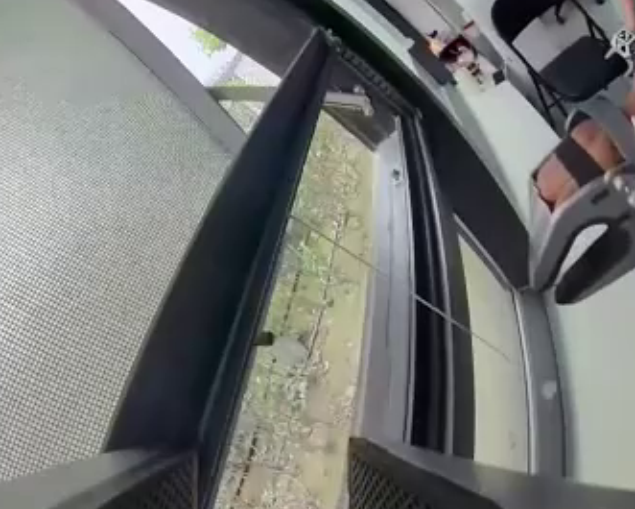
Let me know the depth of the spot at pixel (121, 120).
38.1 centimetres
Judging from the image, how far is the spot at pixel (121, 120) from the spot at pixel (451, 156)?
59.8 centimetres
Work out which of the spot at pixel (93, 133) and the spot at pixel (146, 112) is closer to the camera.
the spot at pixel (93, 133)
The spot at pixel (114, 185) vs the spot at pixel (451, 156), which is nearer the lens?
the spot at pixel (114, 185)
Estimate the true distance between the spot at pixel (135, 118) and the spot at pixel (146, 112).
3.1 centimetres
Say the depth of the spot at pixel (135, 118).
40.4 centimetres
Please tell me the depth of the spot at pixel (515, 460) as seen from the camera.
57.4 centimetres
